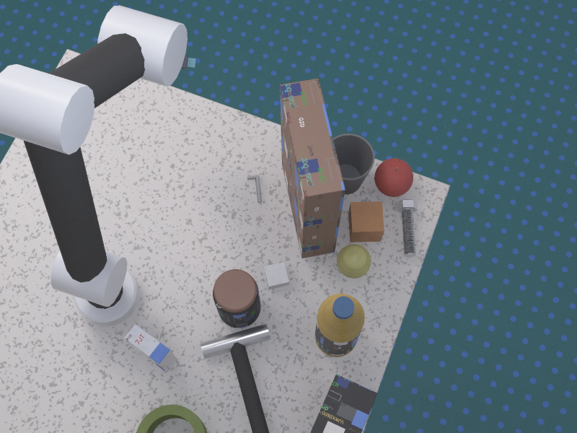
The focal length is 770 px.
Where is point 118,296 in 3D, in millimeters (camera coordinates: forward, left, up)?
(1234, 271, -129)

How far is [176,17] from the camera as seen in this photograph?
2593 mm

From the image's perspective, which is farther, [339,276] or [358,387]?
[339,276]

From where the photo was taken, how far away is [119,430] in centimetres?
120.7

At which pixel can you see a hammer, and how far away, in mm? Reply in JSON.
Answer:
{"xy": [243, 368], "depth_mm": 1215}

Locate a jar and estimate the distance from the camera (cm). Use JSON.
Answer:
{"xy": [236, 298], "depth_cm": 116.4}

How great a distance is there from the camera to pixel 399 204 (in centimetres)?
131.6

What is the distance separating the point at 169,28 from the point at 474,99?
5.684 feet

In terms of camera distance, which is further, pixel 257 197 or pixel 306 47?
pixel 306 47

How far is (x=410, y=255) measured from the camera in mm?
1288

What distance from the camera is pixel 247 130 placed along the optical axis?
1.392 meters

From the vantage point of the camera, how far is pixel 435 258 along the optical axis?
2.291m

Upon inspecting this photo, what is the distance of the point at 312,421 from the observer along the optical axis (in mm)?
1211

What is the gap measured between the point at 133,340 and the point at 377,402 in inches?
44.53

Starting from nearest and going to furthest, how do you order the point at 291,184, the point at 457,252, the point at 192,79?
1. the point at 291,184
2. the point at 457,252
3. the point at 192,79

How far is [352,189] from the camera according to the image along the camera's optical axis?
1.318m

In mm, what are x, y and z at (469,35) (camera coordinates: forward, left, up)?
(2565, -603, 600)

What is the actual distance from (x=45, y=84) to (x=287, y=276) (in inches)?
22.55

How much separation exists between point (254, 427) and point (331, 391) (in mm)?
138
